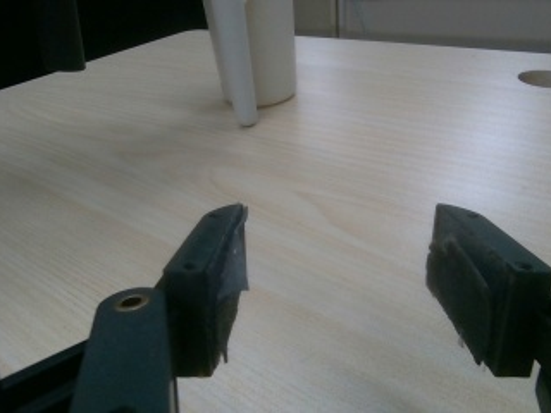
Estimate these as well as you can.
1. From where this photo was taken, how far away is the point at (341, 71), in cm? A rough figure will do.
39cm.
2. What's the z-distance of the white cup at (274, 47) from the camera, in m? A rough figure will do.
Depth: 0.30m.
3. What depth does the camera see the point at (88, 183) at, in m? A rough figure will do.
Somewhere near 0.26m.
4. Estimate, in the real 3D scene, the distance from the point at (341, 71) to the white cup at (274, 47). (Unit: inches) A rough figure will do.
I'd say 5in.
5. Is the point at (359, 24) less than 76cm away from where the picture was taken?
No
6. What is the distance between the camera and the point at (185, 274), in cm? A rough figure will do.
Looks like 7cm.
